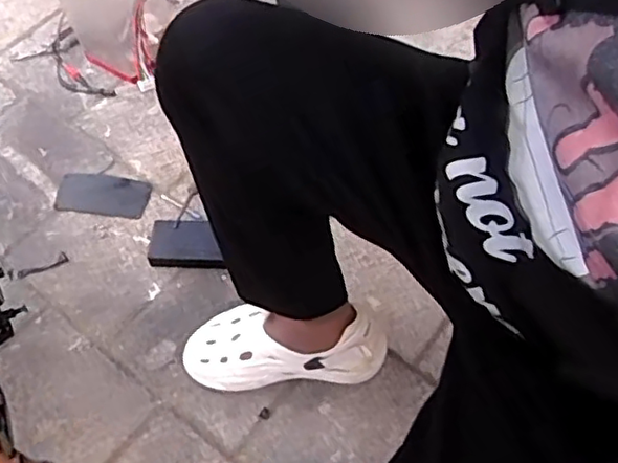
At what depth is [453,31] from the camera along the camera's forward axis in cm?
124.5

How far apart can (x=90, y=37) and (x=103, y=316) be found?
61.3 centimetres

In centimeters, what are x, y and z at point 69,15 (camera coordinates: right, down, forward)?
(-46.7, -42.2, 128.3)

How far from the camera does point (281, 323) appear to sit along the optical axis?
0.855 meters

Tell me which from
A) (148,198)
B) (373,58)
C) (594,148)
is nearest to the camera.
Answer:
(594,148)

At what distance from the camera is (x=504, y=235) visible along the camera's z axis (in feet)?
1.442

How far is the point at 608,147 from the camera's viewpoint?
0.926ft

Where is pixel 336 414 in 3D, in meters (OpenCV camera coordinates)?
(0.039, 0.255, 0.918)

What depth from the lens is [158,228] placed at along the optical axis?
1054 mm

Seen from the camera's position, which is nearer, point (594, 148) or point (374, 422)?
point (594, 148)

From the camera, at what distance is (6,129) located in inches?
47.61

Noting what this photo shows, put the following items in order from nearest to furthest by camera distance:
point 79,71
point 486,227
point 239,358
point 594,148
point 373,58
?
point 594,148
point 486,227
point 373,58
point 239,358
point 79,71

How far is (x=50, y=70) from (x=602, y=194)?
3.983 ft

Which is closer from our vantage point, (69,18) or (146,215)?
(146,215)

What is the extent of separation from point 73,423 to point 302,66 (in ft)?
2.029

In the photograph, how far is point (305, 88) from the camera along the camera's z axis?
63.4 cm

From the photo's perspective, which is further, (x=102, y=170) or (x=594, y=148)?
(x=102, y=170)

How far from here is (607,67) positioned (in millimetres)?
251

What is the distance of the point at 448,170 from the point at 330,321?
0.427 metres

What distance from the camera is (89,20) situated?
1.301 metres

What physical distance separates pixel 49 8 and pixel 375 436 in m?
1.094

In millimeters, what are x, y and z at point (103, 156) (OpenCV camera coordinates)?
(-366, -133, 1170)

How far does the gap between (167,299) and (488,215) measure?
26.99 inches
